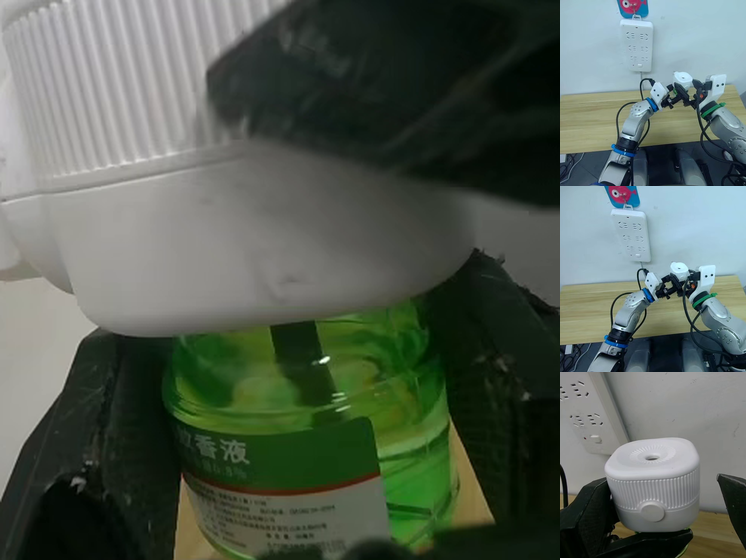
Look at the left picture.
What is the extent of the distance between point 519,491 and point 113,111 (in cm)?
5.9

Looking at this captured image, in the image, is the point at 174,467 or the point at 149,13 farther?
the point at 174,467

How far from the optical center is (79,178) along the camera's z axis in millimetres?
61

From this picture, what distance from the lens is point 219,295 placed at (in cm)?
6.0

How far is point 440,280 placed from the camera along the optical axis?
6.5 cm

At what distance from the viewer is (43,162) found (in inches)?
2.49

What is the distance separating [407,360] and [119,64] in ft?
0.161

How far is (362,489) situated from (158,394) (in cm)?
2.9

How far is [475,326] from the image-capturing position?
0.070 m

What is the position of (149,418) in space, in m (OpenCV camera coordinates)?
(-0.017, 0.018, 0.076)

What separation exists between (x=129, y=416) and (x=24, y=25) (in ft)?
0.149

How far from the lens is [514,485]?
0.066 meters

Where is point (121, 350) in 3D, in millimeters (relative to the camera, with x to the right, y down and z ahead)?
(-20, 9, 74)

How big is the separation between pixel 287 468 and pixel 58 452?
0.027 meters

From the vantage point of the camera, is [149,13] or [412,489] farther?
[412,489]

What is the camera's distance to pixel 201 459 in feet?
0.249

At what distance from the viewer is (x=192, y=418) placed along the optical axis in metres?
0.075

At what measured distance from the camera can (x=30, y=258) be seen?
0.232 ft

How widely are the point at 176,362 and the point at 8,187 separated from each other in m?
0.031

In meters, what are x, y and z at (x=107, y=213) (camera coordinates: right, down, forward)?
(-0.018, -0.007, 0.061)
